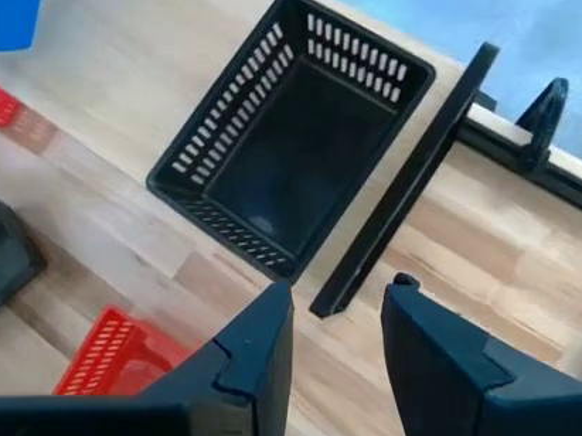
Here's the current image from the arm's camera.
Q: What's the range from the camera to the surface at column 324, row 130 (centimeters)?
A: Roughly 32.2 centimeters.
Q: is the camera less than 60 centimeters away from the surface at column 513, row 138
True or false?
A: true
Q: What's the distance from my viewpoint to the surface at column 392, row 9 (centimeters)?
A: The depth is 136.3 centimeters.
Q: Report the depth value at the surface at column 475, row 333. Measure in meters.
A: It's about 0.076 meters away.
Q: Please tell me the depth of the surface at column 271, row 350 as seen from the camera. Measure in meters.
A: Approximately 0.070 meters.
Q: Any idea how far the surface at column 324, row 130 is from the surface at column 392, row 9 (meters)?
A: That's roughly 1.215 meters.
